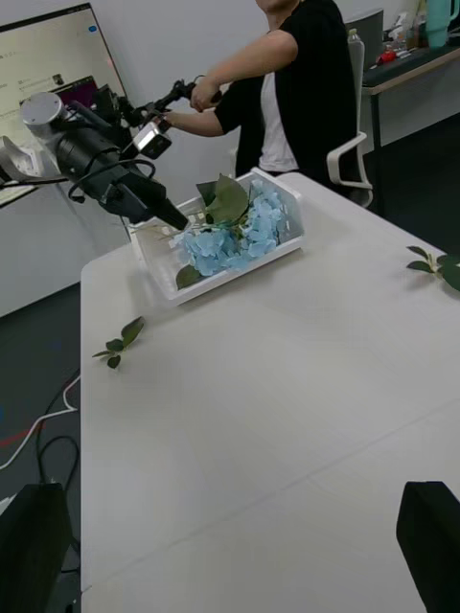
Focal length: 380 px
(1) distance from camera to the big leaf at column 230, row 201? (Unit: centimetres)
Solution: 87.0cm.
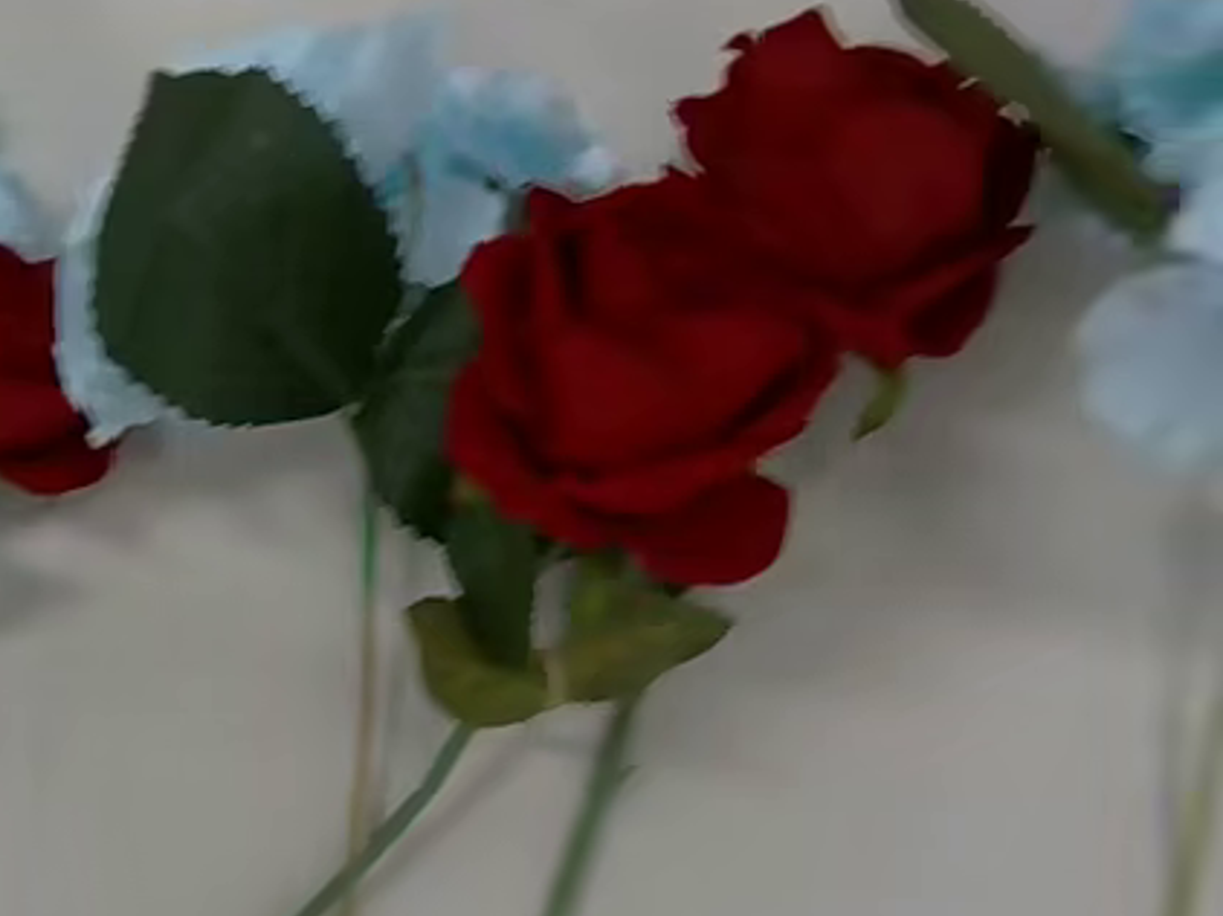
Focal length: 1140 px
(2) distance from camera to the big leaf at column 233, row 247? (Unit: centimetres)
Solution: 29.2cm.
